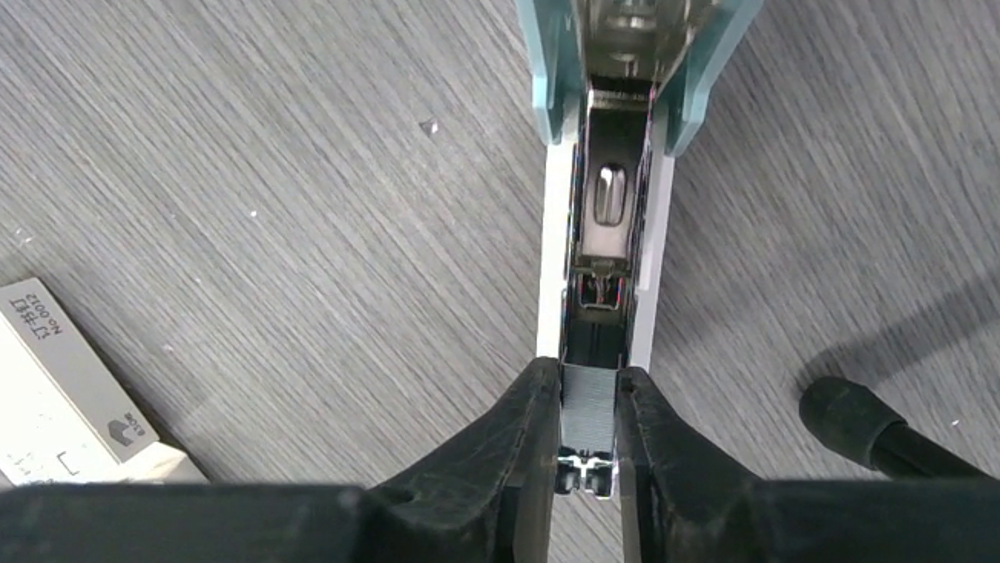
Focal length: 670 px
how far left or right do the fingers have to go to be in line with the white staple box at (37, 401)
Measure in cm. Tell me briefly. Close to 14.2 cm left.
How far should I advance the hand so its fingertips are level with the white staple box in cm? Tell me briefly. Roughly 0.5 cm ahead of the tips.
